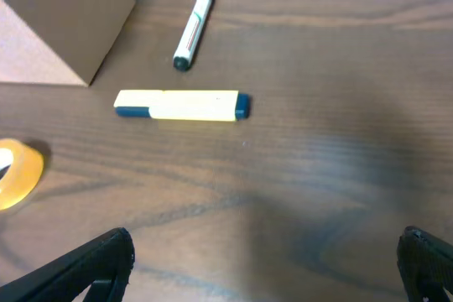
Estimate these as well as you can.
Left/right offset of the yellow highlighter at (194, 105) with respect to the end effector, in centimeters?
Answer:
About 6 centimeters left, I think.
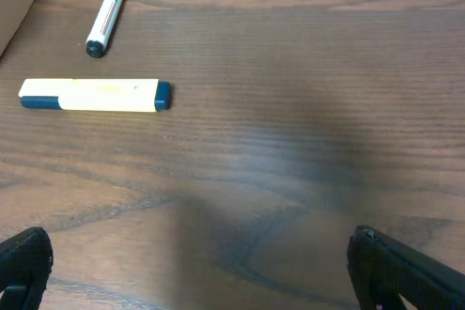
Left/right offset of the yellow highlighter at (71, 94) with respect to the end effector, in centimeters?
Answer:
About 9 centimeters left, I think.
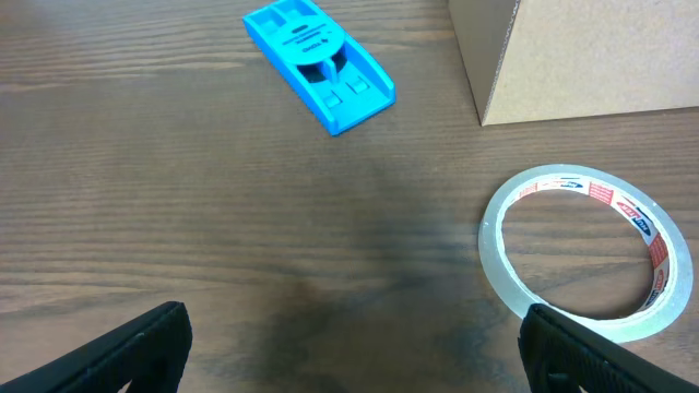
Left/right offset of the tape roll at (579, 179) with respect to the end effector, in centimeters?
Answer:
About 13 centimeters right, I think.
